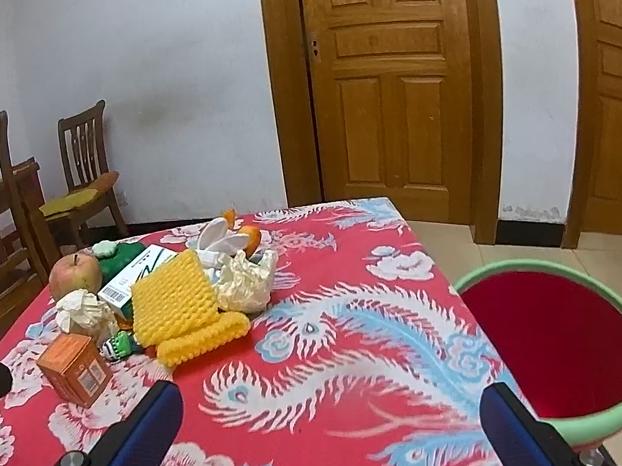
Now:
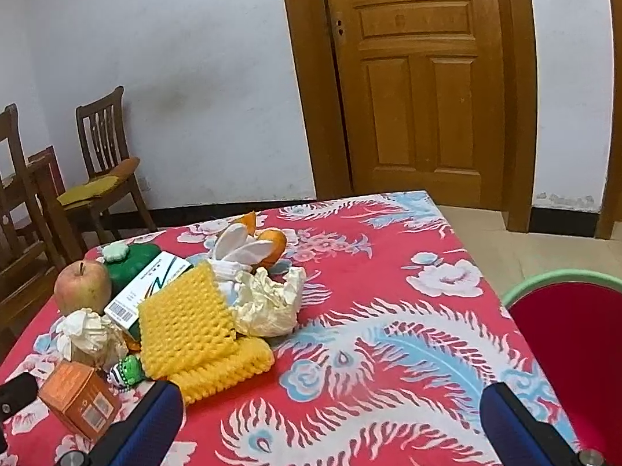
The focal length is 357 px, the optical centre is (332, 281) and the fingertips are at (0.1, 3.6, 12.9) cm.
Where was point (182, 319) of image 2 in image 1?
[171, 294]
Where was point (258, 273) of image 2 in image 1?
[238, 255]
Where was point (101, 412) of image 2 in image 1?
[95, 378]
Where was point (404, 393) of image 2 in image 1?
[363, 353]
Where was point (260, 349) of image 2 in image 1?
[239, 317]
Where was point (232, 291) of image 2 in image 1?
[214, 276]
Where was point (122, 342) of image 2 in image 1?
[114, 321]
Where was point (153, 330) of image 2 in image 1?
[145, 305]
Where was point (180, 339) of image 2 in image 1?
[170, 310]
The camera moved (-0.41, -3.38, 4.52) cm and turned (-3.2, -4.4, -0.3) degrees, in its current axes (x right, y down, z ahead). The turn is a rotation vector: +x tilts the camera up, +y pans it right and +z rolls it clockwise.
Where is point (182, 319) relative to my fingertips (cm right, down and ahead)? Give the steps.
Same point in image 1: (171, 294)
Lens distortion: small
Without the rotation = (171, 294) rotated by (3.2, 4.4, 0.3) degrees = (203, 273)
Parallax in y = 273 − 319 = -46 px
Pixels from centre = 273 − 281 = -8 px
Depth = (focal length × move down − pixels from centre × move ahead) / parallax = (357 × (-3.38) − (-8) × 4.52) / (-46) = (-1206.66 − (-36.16)) / (-46) = -1170.5 / (-46) = 25.4 cm
Right of the camera ≈ -11.5 cm
Down from the camera ≈ 2.9 cm
Offset = (right, down, depth) − fingertips = (-11.5, 2.9, 25.4) − (0.1, 3.6, 12.9) = (-11.6, -0.7, 12.5) cm
Between the fingers? no
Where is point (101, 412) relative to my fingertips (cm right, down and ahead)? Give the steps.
Same point in image 1: (95, 378)
Lens distortion: too large to triangulate
Estimated depth ≈ 21.7 cm
Right of the camera ≈ -17.8 cm
Down from the camera ≈ 10.1 cm
Offset = (right, down, depth) − fingertips = (-17.8, 10.1, 21.7) − (0.1, 3.6, 12.9) = (-17.9, 6.5, 8.8) cm
Between the fingers? no
